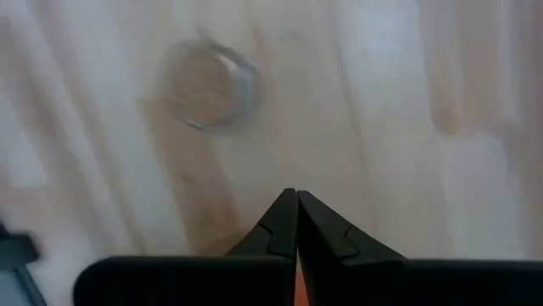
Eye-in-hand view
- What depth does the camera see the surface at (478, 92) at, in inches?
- 6.3 in.
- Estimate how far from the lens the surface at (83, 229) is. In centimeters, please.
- 21.8 cm.
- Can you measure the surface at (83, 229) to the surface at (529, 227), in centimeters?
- 31.8 cm.
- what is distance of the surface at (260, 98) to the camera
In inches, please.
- 6.9 in.
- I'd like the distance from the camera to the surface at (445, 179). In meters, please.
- 0.174 m.
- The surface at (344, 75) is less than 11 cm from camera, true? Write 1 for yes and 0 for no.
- 0
